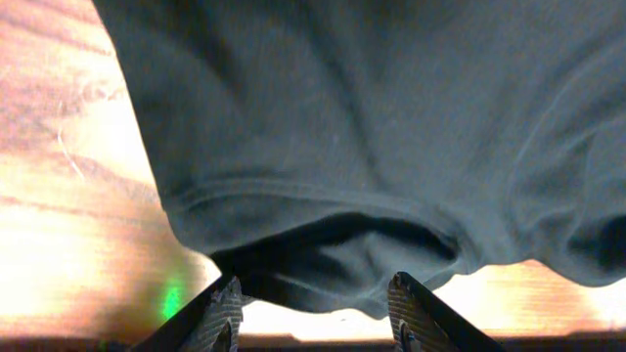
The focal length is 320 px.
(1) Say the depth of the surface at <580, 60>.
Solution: 5.6in.
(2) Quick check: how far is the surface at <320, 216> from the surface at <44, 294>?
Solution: 6.4in.
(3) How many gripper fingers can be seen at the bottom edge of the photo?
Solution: Two gripper fingers can be seen.
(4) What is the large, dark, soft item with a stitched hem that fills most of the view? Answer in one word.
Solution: Garment
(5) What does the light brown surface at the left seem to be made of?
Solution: It seems to be made of wood.
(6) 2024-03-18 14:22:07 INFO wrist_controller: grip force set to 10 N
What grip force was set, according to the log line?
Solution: 10 N
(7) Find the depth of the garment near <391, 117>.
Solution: 5.7in.
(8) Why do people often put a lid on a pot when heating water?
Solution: A lid keeps the heat in, so the water boils sooner.
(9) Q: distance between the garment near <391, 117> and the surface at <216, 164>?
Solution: 3.2in.
